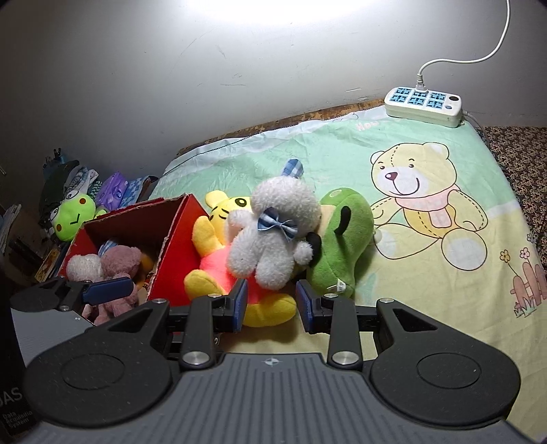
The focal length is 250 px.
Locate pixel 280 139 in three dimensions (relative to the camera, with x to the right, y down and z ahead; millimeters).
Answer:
(15, -176, 528)

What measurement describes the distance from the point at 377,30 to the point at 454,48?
0.202m

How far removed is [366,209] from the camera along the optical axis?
274 mm

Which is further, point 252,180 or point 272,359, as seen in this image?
point 252,180

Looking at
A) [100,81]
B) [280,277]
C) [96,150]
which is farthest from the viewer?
[96,150]

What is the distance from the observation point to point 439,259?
0.259m

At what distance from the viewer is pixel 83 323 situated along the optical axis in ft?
0.351

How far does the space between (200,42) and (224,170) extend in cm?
32.8

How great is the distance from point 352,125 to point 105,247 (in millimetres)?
519

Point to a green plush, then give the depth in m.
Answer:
(342, 246), 0.258 m

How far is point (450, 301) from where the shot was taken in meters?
0.224

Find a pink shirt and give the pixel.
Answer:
[212,270]

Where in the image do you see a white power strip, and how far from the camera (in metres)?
[424,102], 0.403 metres

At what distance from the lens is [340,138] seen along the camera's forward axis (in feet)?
1.532

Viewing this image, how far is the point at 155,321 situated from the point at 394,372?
7.3 centimetres

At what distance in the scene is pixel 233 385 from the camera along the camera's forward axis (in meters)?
0.047

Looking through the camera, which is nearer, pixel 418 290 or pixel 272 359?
pixel 272 359

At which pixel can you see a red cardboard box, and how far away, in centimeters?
(171, 236), 26.3 centimeters

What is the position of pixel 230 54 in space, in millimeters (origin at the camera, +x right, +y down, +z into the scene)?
(-101, -395, 502)

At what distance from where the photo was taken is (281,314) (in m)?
0.256

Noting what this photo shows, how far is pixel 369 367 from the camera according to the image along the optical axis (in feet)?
0.177

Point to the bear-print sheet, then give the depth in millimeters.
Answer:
(427, 191), 323 millimeters

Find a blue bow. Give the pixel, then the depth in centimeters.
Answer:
(269,222), 25.5 centimeters
